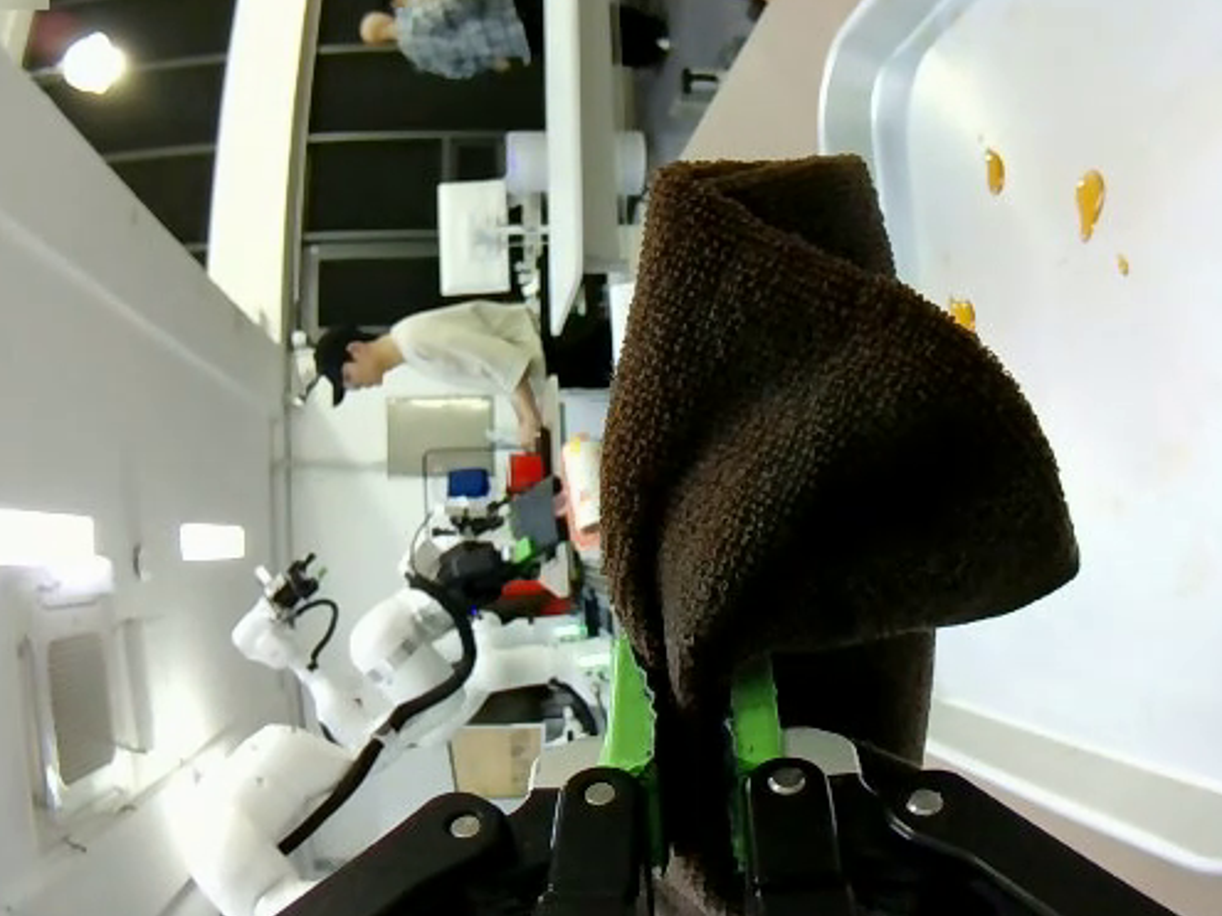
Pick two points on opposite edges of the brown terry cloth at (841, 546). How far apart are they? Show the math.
Actual size ≈ 6.6 cm
Opposite edges: (613, 579), (1068, 514)
Size in pixels = √((1068 − 613)² + (579 − 514)²) = 460 px
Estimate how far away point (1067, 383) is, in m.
0.316
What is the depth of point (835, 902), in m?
0.080
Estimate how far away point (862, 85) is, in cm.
45.4
